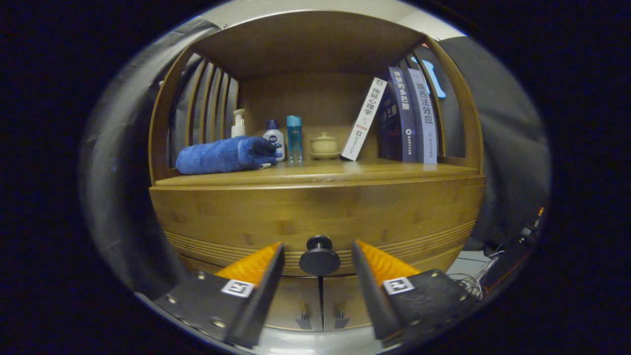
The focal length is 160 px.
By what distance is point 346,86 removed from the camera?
45.3 cm

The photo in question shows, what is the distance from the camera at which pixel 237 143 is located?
0.702ft

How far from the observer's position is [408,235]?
15.5 cm

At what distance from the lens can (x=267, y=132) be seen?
0.412 meters

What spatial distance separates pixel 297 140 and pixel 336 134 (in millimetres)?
143

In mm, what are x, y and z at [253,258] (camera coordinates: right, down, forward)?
(-52, 67, 107)

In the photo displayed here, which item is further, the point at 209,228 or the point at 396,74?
the point at 396,74

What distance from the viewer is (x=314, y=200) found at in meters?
0.141

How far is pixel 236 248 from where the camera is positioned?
0.145 m

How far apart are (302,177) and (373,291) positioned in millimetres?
128

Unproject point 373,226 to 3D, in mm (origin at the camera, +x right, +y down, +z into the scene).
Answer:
(54, 48, 150)

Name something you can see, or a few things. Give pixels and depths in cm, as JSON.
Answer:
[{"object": "pump bottle", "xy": [238, 124], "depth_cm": 38.4}, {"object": "blue bottle", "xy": [294, 137], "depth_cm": 41.0}, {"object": "round dark knob", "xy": [319, 256], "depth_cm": 11.4}, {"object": "rolled blue towel", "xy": [225, 156], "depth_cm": 20.8}, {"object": "white-and-blue bottle", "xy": [274, 137], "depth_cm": 41.6}, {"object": "small lidded jar", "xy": [324, 145], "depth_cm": 39.2}]

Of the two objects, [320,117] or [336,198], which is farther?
[320,117]

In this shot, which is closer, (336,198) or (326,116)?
(336,198)

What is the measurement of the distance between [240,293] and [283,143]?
42.6 cm

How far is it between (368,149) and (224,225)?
464 millimetres

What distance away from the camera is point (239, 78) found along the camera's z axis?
39.4 cm

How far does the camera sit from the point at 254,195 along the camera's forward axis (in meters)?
0.138
